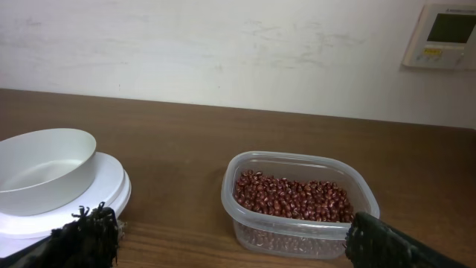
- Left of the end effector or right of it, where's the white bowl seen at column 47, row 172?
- The white bowl seen at column 47, row 172 is positioned to the gripper's left.
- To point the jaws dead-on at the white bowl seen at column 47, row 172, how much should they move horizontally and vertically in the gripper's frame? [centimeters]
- The alignment correction needed for the white bowl seen at column 47, row 172 in gripper coordinates is 24.3 centimeters left and 10.1 centimeters down.
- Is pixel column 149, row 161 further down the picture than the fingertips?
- No.
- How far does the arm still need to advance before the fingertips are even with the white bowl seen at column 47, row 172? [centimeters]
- For the fingertips to be even with the white bowl seen at column 47, row 172, the arm must advance 18.4 centimeters.
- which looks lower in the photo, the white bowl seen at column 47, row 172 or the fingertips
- The fingertips are lower in the photo.
